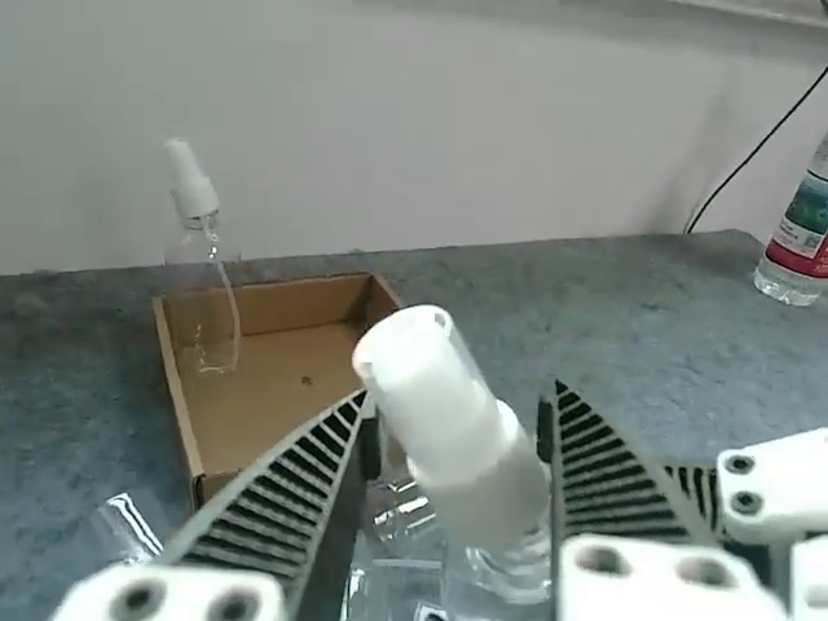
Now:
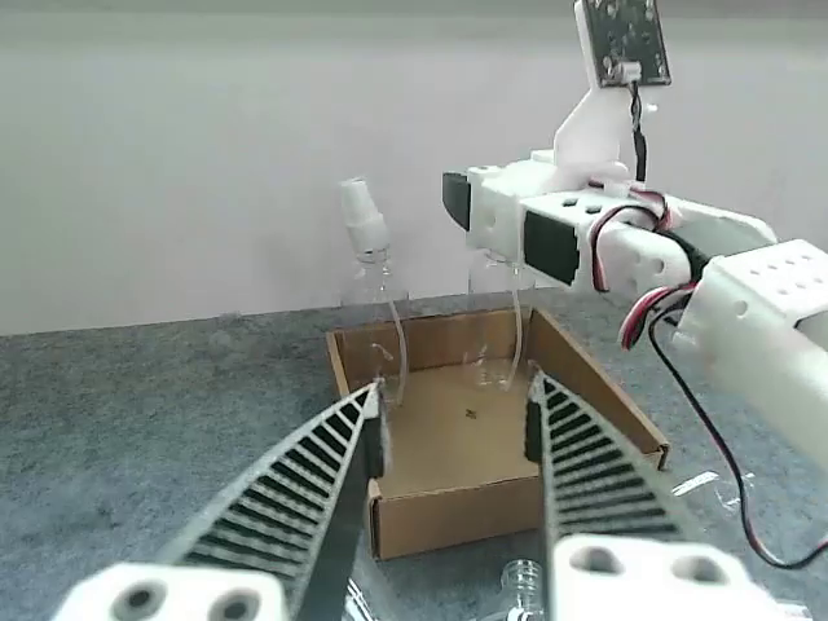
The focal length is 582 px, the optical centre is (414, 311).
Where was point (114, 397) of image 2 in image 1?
out of view
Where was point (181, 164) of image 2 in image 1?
out of view
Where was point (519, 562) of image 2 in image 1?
hidden
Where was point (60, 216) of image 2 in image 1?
out of view
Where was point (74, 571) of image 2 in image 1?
out of view
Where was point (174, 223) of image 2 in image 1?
out of view
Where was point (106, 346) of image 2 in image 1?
out of view
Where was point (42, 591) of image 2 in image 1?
out of view
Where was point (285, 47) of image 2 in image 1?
out of view
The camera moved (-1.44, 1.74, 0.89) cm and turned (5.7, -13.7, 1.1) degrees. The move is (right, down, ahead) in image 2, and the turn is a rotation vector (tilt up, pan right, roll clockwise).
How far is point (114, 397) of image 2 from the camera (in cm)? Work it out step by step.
Match in image 1: out of view, so can't triangulate
Estimated depth ≈ 38.5 cm
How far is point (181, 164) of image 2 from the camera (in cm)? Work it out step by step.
Match in image 1: out of view, so can't triangulate
Estimated depth ≈ 43.0 cm
